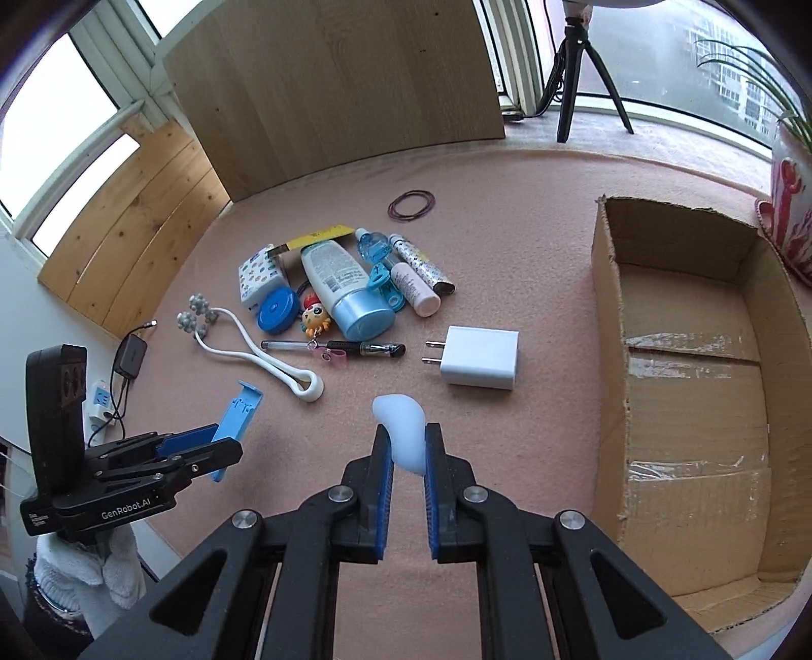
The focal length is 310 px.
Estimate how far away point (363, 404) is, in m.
0.223
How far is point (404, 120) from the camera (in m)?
0.359
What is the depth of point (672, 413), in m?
0.144
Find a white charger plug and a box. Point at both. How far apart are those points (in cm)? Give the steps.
White charger plug: pixel (477, 356), depth ≈ 18.8 cm
Box: pixel (260, 273), depth ≈ 30.1 cm
Offset across the image ≈ 21.7 cm
Depth offset = 30.1 − 18.8 = 11.3 cm
Straight-line distance = √(offset across the image² + depth offset²) = √(21.7² + 11.3²) = 24.5 cm
